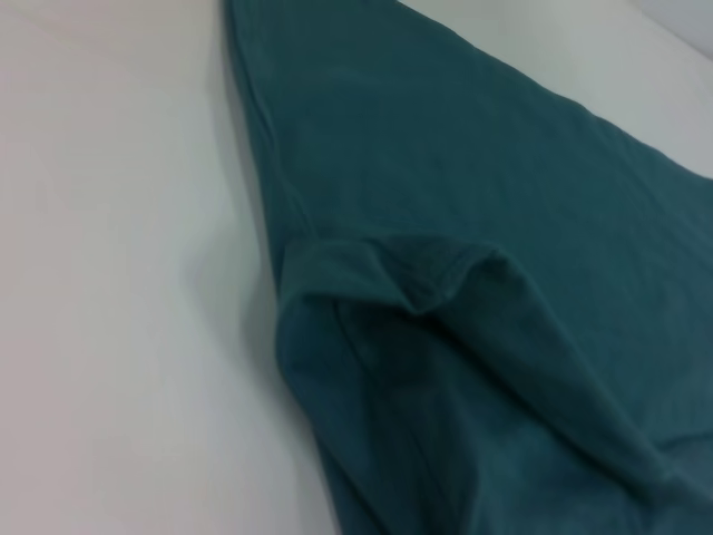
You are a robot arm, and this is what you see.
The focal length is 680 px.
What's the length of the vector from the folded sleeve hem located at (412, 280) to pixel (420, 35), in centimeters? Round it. 28 centimeters
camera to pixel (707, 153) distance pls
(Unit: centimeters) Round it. 71 centimeters
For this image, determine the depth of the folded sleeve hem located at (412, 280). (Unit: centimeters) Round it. 24 centimeters
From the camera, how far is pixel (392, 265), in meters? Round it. 0.24 meters
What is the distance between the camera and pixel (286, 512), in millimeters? 210 millimeters
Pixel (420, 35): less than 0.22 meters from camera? nope
